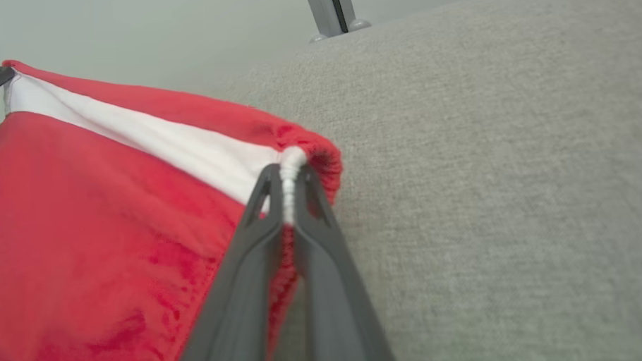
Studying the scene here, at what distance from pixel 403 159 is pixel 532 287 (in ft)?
0.225

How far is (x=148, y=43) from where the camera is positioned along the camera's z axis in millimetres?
618

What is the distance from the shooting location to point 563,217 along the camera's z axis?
11.9 cm

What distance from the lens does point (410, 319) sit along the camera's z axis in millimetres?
113

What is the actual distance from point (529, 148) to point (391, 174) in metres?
0.054

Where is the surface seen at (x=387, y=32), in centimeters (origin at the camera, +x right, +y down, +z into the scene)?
(5.0, -11.2, 25.9)

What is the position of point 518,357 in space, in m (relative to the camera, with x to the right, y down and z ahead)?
(0.053, 0.047, 0.099)

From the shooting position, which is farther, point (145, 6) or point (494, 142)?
point (145, 6)

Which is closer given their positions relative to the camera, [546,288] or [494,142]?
[546,288]

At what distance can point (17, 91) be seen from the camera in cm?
24.8

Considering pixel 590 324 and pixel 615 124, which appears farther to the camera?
pixel 615 124

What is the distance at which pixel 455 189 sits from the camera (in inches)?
5.47

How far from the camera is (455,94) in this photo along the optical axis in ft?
0.582

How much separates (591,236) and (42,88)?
1.053 ft

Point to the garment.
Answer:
(54,223)

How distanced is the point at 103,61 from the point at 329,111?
26.33 inches

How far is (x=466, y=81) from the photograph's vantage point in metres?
0.181

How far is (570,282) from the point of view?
0.349ft
